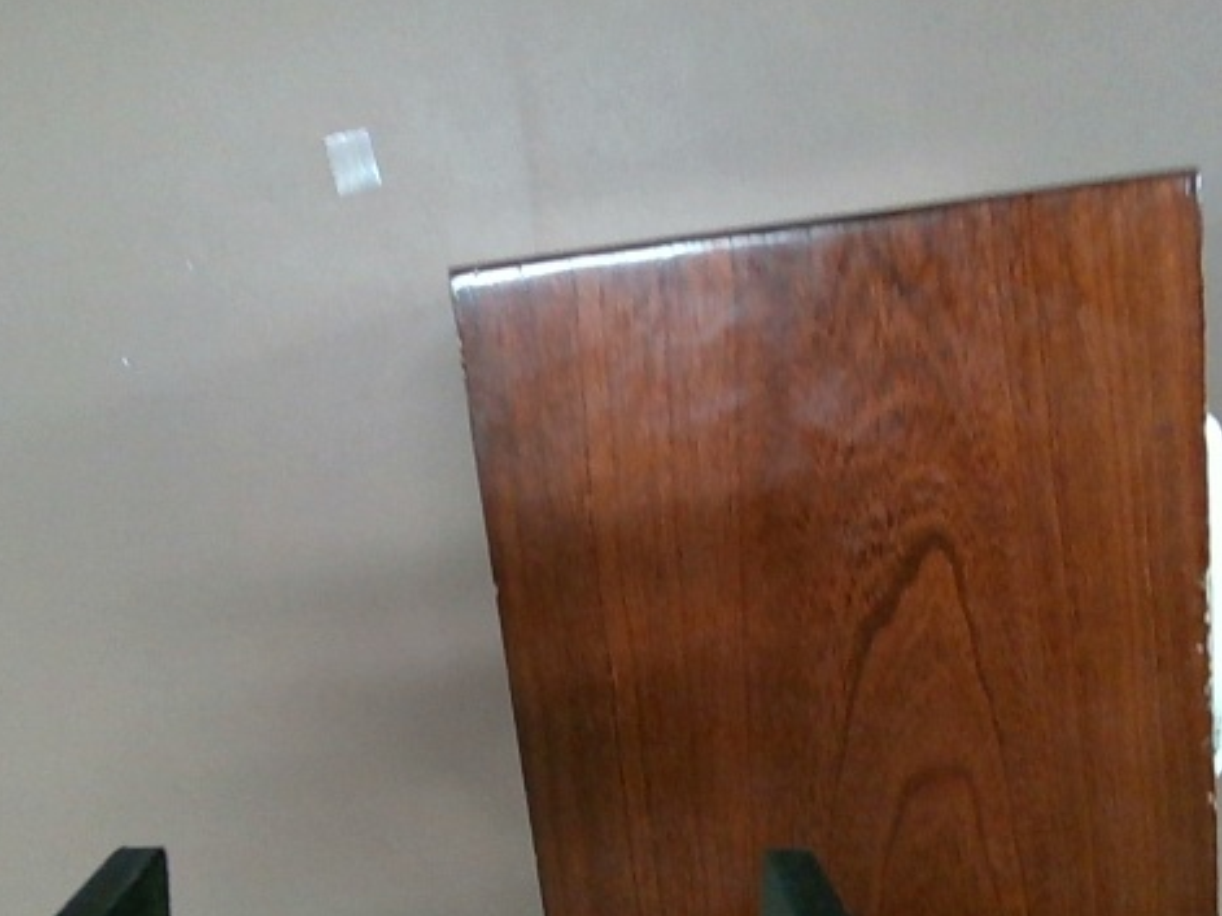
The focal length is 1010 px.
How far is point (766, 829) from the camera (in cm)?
37.3
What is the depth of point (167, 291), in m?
0.544
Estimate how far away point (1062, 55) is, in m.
0.523
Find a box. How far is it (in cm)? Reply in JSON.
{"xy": [862, 637], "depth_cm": 36.0}
